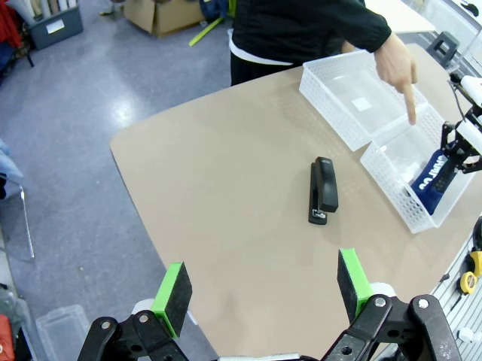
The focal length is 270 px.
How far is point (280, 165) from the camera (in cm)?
50.1
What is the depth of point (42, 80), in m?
1.667
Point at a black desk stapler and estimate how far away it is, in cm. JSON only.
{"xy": [324, 192], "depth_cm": 42.4}
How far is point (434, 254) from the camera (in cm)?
46.0
